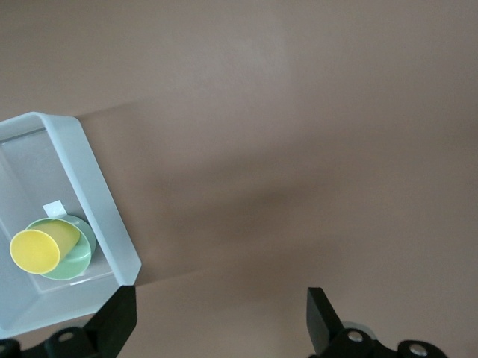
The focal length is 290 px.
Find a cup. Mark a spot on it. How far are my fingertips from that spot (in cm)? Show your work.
Where the fingertips would meet: at (223, 291), depth ≈ 16.4 cm
Cup: at (39, 247), depth ≈ 46.3 cm
Forward = object depth - fingertip depth = 46.3 - 16.4 = 29.9 cm
Right of the fingertips ≈ -31.6 cm
Down from the fingertips ≈ 4.4 cm
Distance = √(forward² + right² + down²) = √(29.9² + (-31.6)² + 4.4²) = 43.7 cm
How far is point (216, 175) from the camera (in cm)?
51.6
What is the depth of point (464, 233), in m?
0.556
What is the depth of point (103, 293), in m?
0.519
